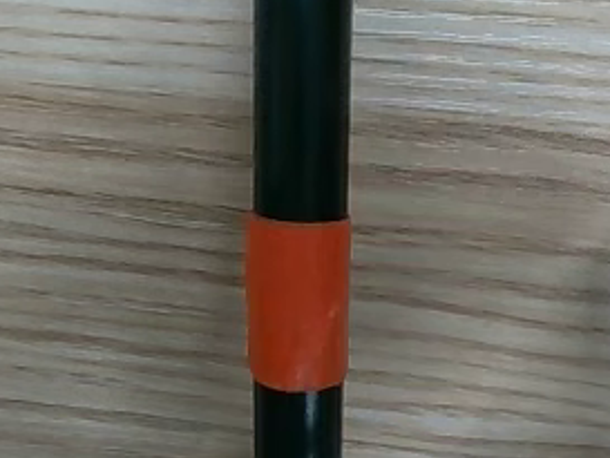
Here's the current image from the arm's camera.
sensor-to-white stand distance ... can't see any white stand
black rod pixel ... 300,150
